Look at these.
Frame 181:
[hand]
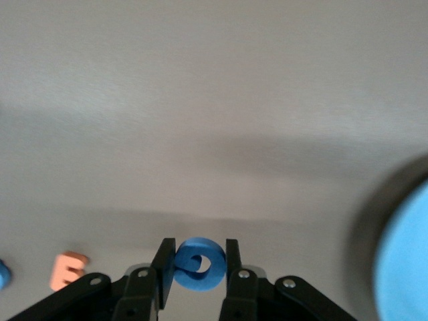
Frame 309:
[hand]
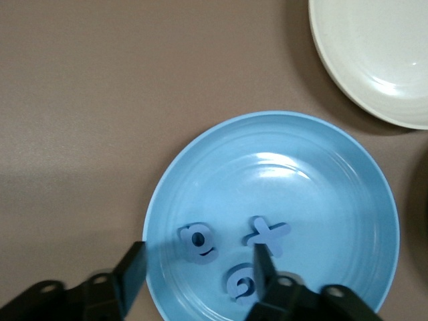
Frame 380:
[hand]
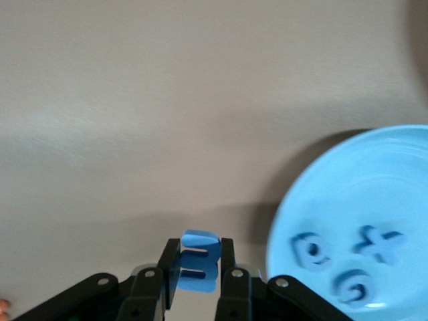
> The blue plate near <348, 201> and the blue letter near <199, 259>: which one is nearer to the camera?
The blue letter.
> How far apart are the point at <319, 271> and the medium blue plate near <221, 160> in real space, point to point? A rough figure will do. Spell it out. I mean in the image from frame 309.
Thirteen centimetres.
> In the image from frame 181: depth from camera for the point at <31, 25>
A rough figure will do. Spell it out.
Nineteen centimetres.
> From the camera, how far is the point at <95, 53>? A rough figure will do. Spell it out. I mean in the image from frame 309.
Twenty centimetres.
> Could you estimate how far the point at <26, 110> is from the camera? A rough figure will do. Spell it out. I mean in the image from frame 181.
Nineteen centimetres.
